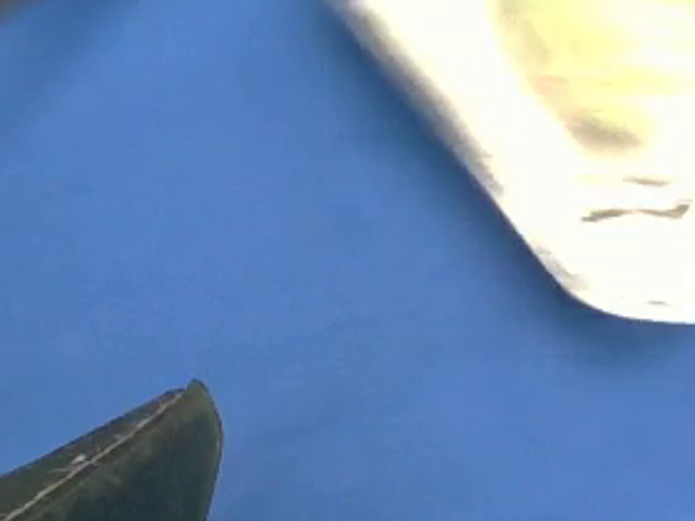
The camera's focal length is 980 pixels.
In the actual world, the point at <643, 302> is how far from the point at <340, 105>? [cm] Round it.
roughly 12 cm
For this image, is the point at <447, 412> less than 10 cm away from the camera?
no
Taking 20 cm as the threshold, is the point at <354, 73> beyond it from the camera?
yes
